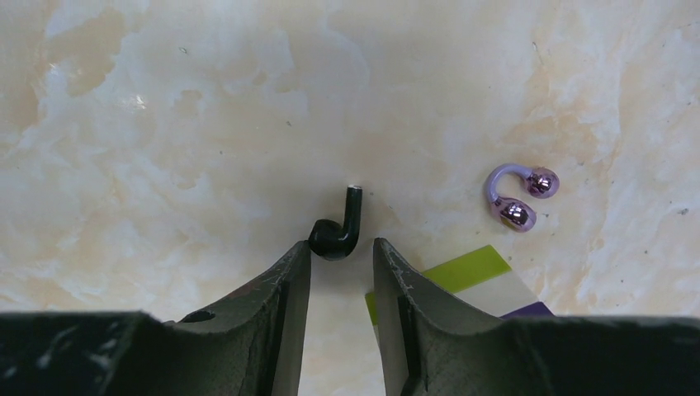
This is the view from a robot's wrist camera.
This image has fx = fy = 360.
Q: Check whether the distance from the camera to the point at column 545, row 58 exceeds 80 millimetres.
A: Yes.
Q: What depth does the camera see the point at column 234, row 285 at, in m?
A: 0.155 metres.
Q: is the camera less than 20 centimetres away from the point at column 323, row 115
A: Yes.
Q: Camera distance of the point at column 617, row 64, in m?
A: 0.136 metres.
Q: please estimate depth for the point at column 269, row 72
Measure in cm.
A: 11.9 centimetres.
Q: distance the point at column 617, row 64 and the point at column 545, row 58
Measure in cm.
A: 3.2 centimetres.
